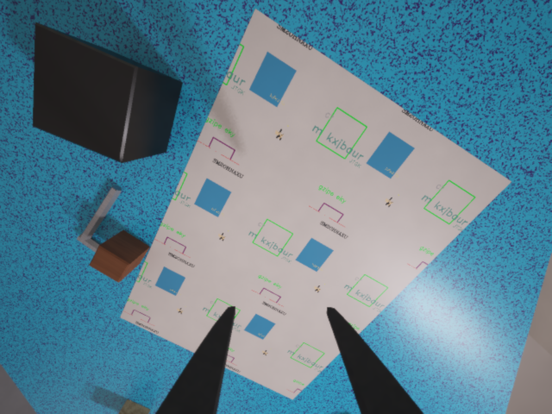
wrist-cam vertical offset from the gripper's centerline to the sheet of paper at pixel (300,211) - 3.5 cm up.
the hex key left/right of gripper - Left.
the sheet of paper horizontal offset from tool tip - 1.9 cm to the right.
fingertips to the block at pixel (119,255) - 13.9 cm.
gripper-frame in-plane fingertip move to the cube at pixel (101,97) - 9.2 cm to the left; 11.0 cm up.
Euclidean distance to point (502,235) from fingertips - 18.4 cm.
